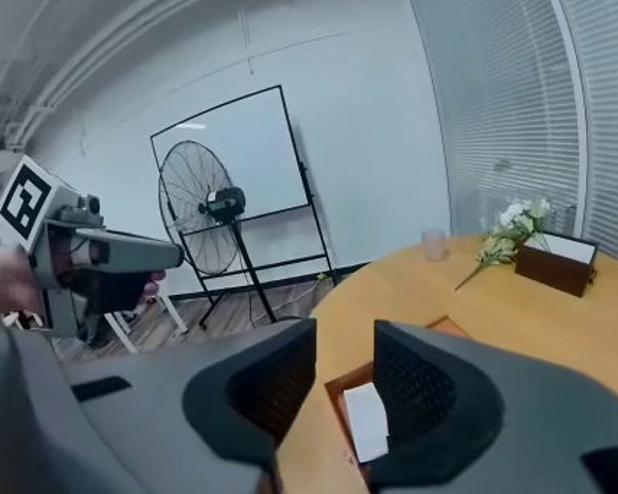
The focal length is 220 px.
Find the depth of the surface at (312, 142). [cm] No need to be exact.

Maybe 180 centimeters.

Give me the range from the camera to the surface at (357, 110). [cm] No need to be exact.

The camera is 162 centimeters from the surface at (357, 110).

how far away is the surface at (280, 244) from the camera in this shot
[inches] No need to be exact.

It's about 85 inches away.

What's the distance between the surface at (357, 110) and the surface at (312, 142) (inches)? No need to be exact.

I get 19 inches.

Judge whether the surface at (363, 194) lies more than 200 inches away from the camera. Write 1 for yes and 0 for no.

0

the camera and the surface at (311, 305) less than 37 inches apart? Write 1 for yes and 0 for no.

0

